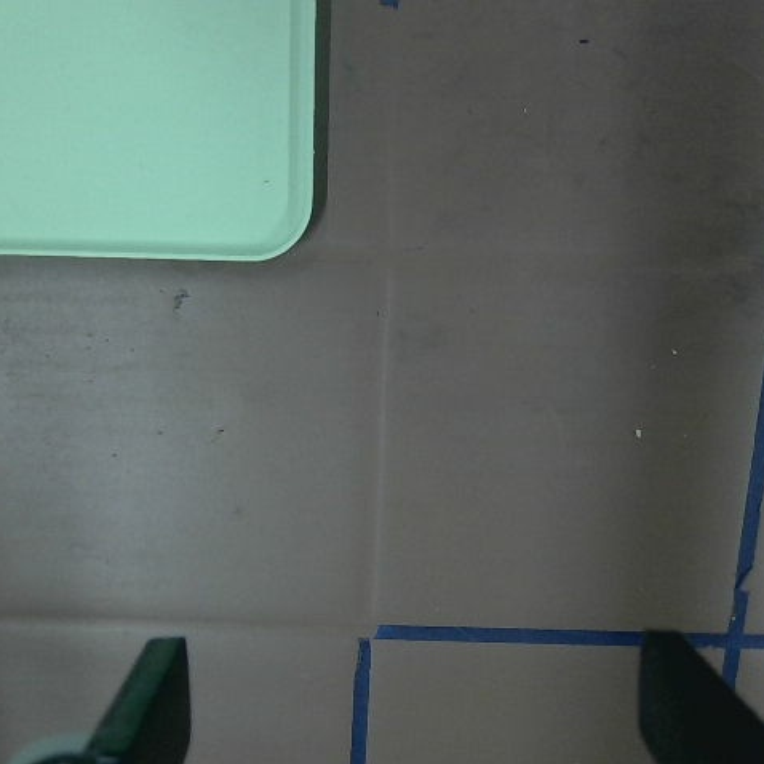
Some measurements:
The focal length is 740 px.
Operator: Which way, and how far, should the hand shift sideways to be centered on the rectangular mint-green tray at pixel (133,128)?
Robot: left 13.8 cm
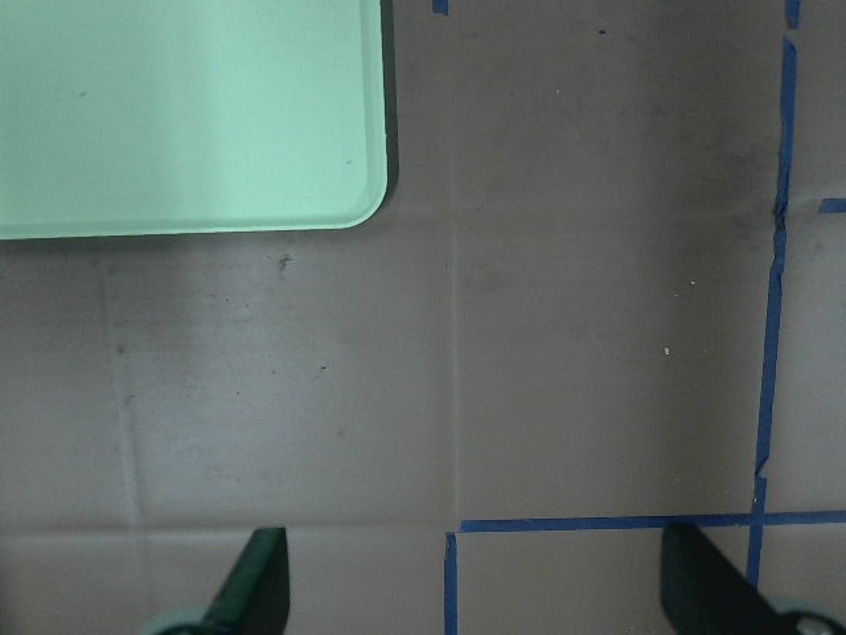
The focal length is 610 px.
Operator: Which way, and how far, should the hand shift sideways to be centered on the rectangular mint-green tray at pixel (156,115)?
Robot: left 19.8 cm
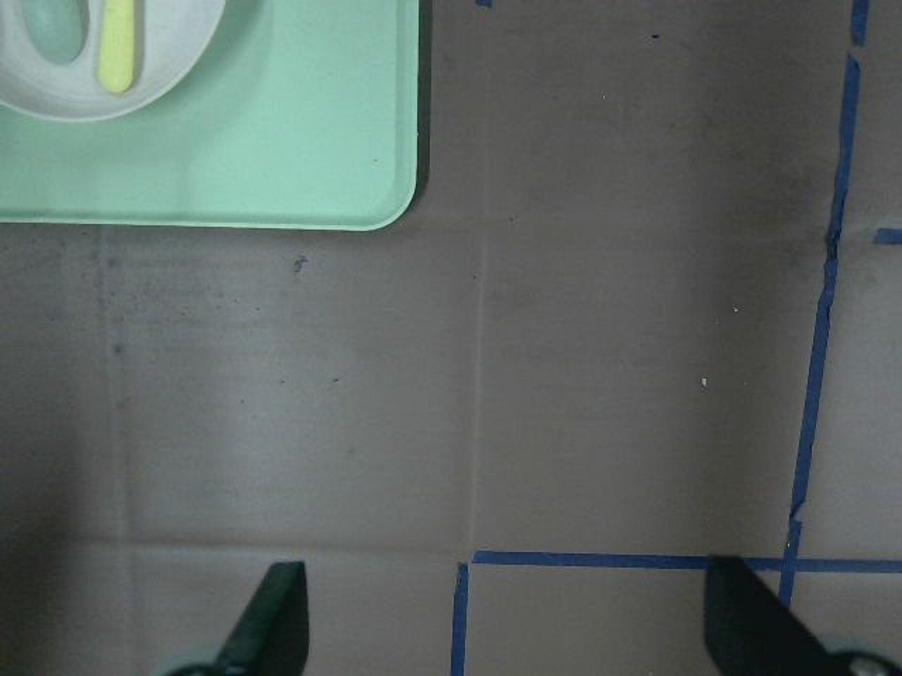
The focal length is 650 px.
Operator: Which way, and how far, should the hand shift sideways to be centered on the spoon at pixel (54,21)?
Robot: left 26.1 cm
